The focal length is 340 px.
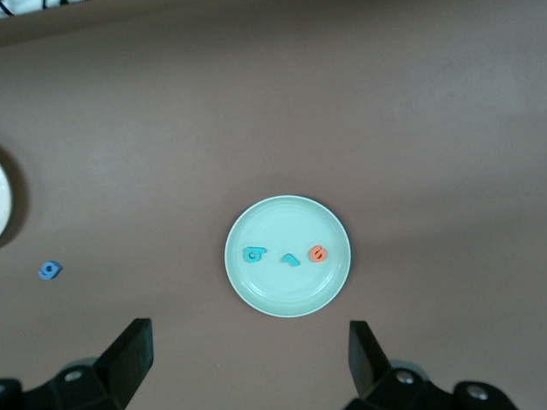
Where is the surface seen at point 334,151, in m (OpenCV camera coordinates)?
(0.097, -0.086, 0.537)

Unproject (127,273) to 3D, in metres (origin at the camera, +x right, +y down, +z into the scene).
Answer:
(-0.247, 0.116, 0.568)

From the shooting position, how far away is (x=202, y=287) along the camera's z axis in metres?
0.566

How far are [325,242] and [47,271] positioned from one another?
18.59 inches

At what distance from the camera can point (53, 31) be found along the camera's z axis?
529 millimetres

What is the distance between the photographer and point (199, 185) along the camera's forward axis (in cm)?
54.8

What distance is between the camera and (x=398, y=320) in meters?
0.563

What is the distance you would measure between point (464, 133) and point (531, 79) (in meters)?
0.130

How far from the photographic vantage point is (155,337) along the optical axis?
0.579 meters

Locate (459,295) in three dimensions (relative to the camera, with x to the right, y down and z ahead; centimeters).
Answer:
(31.3, 15.1, 55.6)

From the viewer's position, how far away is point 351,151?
536 mm

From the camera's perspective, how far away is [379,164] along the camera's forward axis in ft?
1.762

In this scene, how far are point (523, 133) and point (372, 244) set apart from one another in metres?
0.296

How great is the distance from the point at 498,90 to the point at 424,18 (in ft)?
0.533

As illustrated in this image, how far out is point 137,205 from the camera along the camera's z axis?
0.554 meters

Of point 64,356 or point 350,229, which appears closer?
point 350,229

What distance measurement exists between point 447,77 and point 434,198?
0.623ft

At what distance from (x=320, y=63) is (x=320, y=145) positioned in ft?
0.414

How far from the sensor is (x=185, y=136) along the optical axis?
54.0cm

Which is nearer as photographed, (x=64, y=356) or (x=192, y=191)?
(x=192, y=191)
